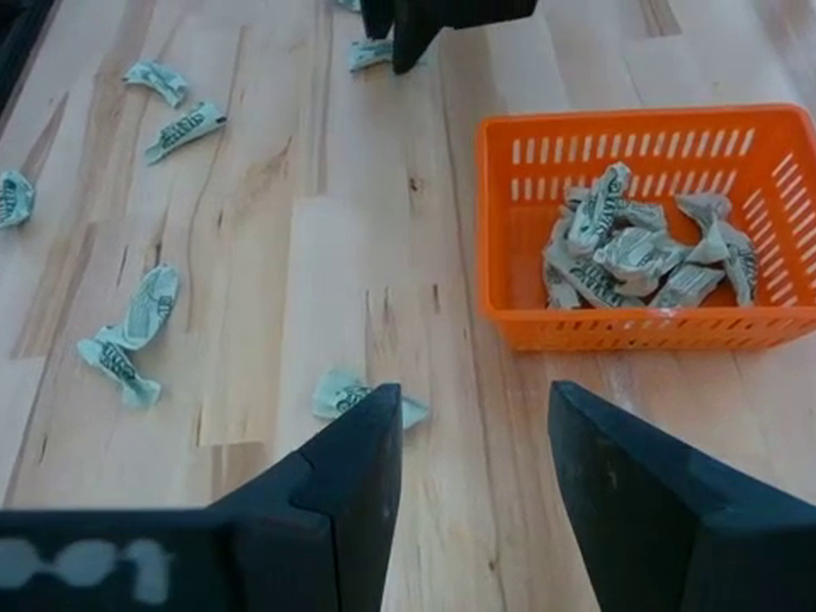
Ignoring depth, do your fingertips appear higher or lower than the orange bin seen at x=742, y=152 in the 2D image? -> lower
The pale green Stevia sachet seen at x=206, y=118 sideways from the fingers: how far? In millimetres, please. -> 159 mm to the left
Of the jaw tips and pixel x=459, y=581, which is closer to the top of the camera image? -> the jaw tips
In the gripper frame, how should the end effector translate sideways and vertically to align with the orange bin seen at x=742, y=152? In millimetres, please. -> 145 mm to the right; 37 mm up
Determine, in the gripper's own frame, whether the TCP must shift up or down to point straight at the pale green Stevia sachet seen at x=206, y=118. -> up
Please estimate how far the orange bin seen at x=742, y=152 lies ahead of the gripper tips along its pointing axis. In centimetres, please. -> approx. 18.8 cm
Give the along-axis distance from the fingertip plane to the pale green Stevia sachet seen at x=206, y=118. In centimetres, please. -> approx. 28.6 cm
